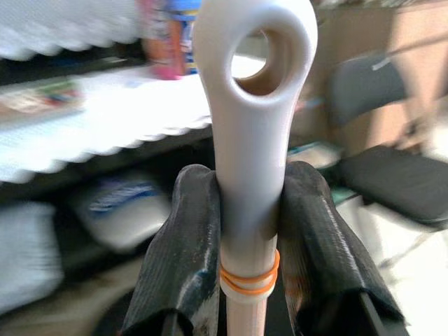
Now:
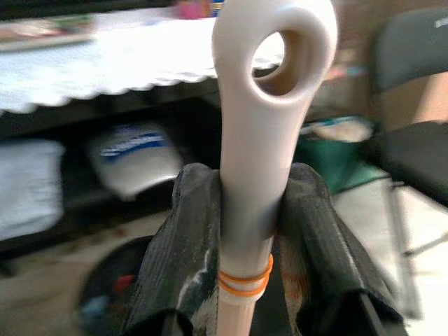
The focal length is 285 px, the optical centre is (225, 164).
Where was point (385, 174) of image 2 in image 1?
[353, 194]
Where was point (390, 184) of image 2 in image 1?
[359, 202]
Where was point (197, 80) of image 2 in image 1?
[181, 132]
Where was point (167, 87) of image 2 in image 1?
[157, 142]
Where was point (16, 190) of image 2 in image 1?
[10, 258]
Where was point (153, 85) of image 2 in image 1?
[142, 141]
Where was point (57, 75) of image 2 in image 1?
[51, 143]
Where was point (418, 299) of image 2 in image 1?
[400, 306]
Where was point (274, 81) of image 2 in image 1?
on the gripper
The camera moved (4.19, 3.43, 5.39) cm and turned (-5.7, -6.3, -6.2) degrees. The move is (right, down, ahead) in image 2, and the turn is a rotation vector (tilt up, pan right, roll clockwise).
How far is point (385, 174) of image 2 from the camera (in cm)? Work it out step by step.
Same point in image 1: (353, 194)
Lens distortion: small
Without the rotation = (353, 194) rotated by (5.7, 6.3, 6.2) degrees = (389, 183)
Disparity in y = 183 - 174 = 9 px, too small to triangulate
Depth ≈ 80.5 cm
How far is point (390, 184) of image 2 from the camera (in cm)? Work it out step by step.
Same point in image 1: (359, 202)
Lens distortion: small
Without the rotation = (359, 202) rotated by (5.7, 6.3, 6.2) degrees = (394, 191)
Disparity in y = 191 - 184 = 7 px, too small to triangulate
Depth ≈ 79.5 cm
